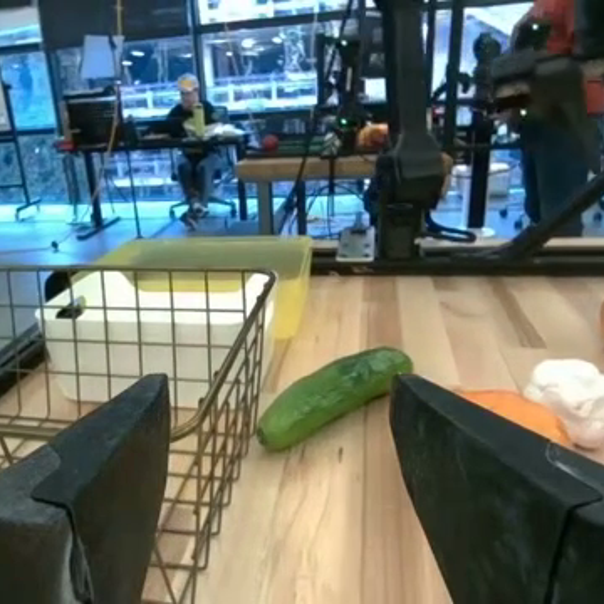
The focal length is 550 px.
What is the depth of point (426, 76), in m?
0.659
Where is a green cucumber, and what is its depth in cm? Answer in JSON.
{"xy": [349, 383], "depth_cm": 41.6}
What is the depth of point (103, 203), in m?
4.181
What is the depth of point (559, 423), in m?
0.307
